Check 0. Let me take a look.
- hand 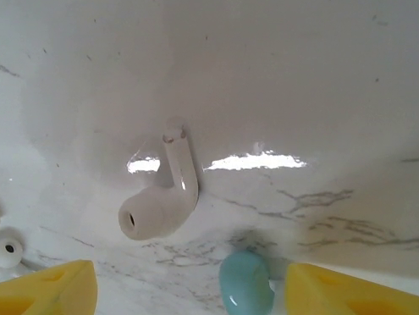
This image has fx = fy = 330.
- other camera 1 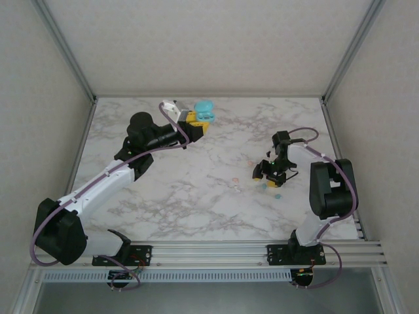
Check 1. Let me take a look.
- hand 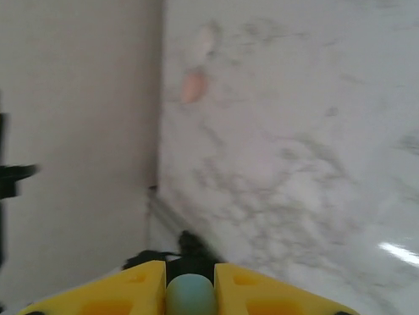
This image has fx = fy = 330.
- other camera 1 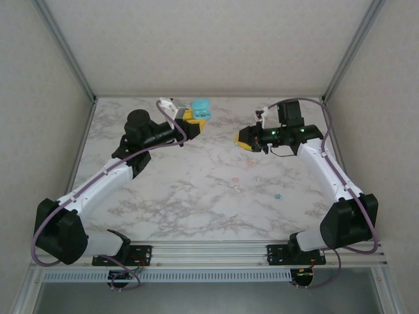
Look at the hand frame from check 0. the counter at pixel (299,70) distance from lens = 7.2 centimetres
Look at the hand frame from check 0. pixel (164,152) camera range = 9.5 centimetres
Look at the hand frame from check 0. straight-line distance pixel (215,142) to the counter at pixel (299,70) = 2.8 centimetres
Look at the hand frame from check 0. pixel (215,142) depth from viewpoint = 8.8 centimetres
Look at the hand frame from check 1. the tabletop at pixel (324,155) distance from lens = 37.2 centimetres
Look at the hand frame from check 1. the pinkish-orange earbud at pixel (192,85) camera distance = 60.6 centimetres
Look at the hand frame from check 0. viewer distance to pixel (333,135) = 7.8 centimetres
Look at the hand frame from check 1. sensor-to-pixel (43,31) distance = 64.0 centimetres
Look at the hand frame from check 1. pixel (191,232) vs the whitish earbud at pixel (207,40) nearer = The whitish earbud at pixel (207,40)
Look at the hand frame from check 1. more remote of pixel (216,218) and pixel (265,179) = Pixel (216,218)
